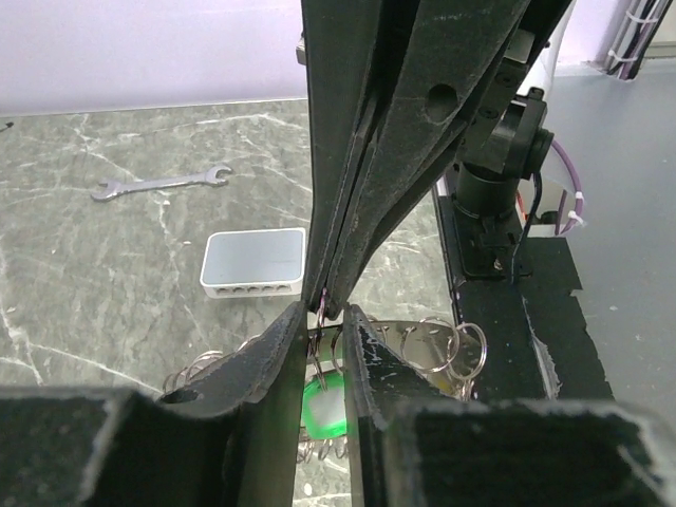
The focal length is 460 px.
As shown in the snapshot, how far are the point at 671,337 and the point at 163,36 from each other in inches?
28.23

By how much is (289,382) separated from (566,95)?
0.674m

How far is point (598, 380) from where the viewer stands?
382 mm

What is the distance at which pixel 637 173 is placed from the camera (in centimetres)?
53.1

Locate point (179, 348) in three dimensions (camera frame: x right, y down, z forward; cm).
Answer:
(-15.0, 9.0, 43.2)

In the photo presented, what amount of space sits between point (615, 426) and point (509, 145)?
39.2 centimetres

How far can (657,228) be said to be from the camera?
0.480 meters

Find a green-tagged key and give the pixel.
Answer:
(327, 407)

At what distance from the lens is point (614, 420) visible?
33 mm

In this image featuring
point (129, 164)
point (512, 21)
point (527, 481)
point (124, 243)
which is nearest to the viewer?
point (527, 481)

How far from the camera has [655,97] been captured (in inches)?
24.40

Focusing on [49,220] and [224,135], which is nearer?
[49,220]

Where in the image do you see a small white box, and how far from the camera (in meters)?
(254,261), 0.462 meters

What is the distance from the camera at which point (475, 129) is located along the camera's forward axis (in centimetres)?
15.6

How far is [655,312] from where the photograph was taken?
42.0 centimetres

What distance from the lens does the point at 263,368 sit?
0.090 metres

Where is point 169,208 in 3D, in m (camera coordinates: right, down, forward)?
(-0.201, -0.054, 0.547)

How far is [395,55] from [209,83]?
675mm

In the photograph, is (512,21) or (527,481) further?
(512,21)
